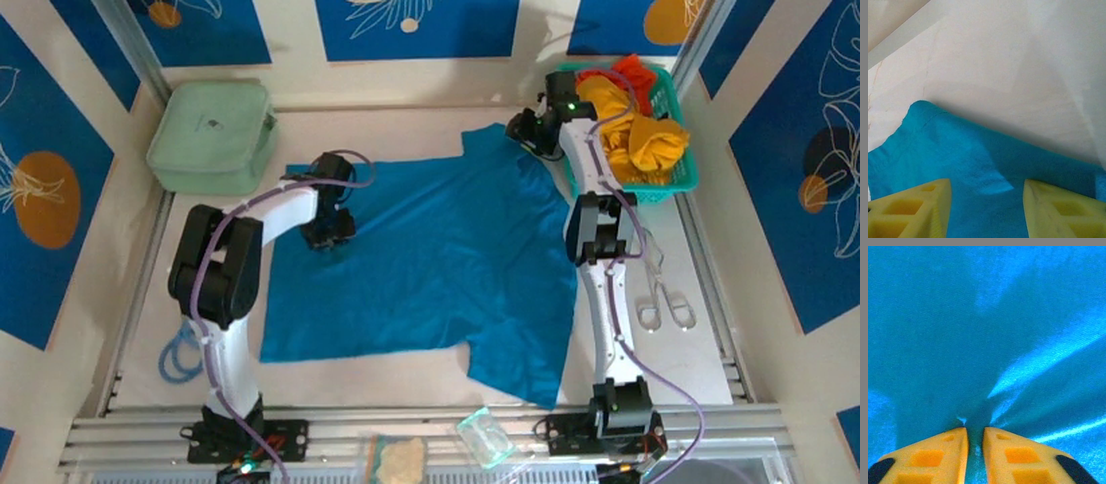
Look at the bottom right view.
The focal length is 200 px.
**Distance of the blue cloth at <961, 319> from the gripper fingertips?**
55 mm.

